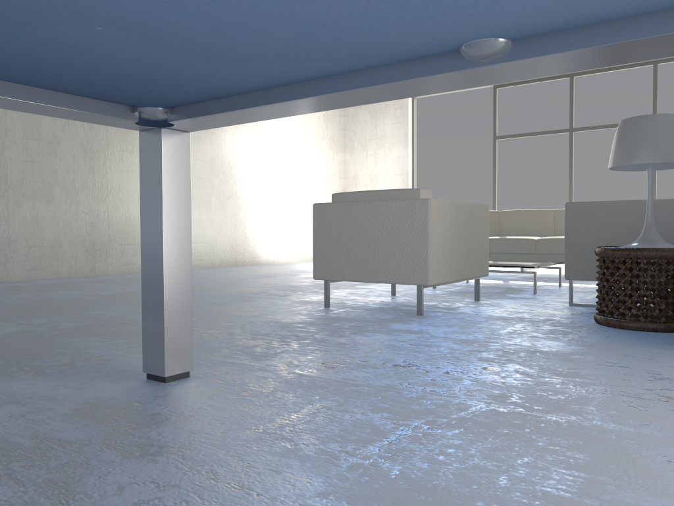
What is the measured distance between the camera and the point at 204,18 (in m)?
0.90

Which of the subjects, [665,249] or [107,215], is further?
[107,215]

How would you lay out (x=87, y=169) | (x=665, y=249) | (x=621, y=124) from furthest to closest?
(x=87, y=169) → (x=621, y=124) → (x=665, y=249)

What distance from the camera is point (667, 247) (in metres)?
2.52

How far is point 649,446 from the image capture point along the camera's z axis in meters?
1.15

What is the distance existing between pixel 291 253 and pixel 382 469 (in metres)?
7.47

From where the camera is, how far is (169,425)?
1.29 meters

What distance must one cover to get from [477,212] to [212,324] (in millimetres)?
1659

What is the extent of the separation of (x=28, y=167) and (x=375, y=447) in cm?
528

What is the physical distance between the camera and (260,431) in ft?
4.08

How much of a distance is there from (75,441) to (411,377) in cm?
91

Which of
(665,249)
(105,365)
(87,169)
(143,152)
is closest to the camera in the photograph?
(143,152)

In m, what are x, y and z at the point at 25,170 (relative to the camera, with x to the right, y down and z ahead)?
(-2.86, -0.76, 5.36)

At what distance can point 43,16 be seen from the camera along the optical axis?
0.89 m

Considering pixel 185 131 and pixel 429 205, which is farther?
pixel 429 205

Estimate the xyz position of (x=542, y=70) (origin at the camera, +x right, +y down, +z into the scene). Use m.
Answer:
(0.38, -0.33, 1.07)

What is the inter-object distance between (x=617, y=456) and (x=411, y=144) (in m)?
8.06

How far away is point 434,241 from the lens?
9.67ft

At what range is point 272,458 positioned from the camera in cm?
109

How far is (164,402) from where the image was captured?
4.79ft

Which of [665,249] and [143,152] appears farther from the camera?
[665,249]

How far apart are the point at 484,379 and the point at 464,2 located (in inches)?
44.7

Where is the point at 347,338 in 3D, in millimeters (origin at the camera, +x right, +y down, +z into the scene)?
(41, 342, 2344)
